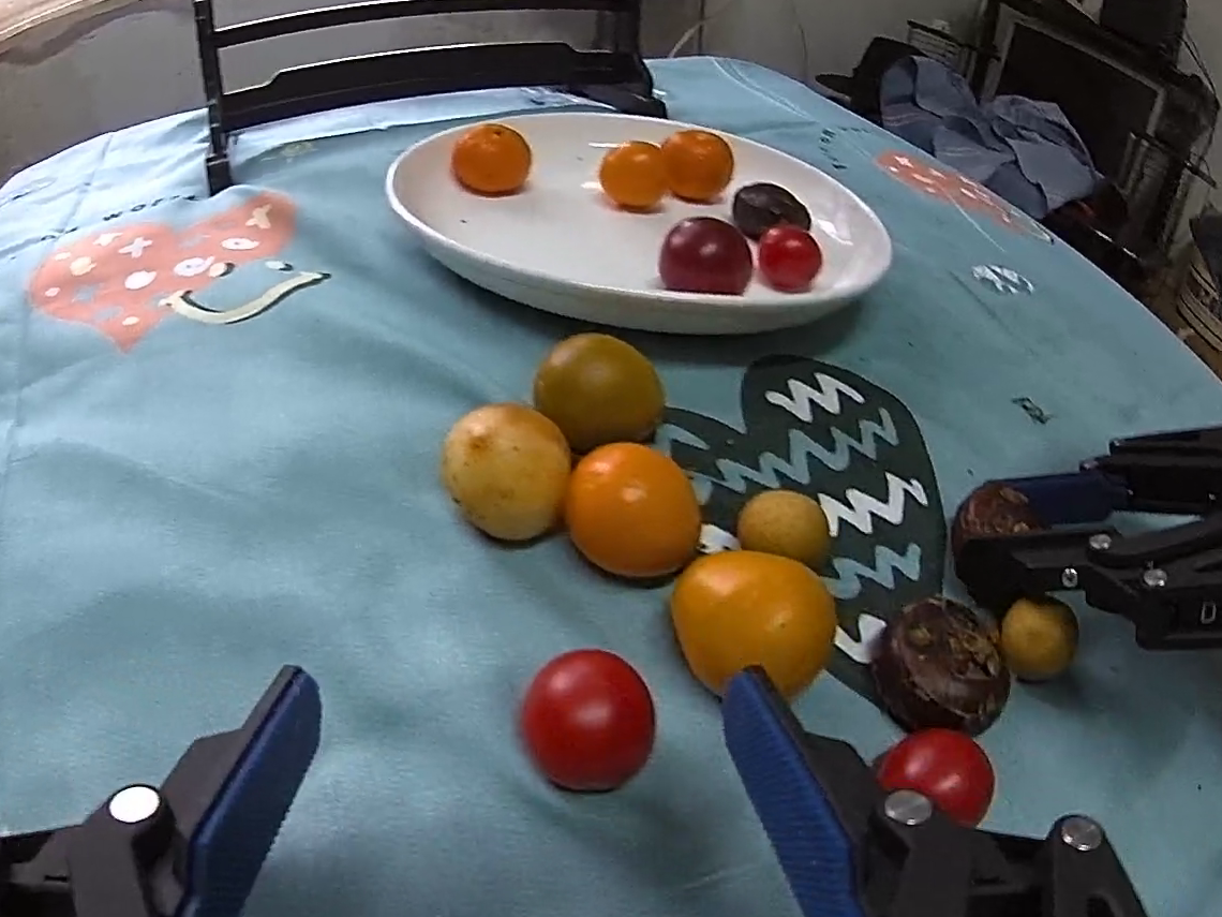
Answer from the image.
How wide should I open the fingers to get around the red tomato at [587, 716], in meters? About 0.029 metres.
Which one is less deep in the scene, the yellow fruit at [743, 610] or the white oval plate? I'd say the yellow fruit.
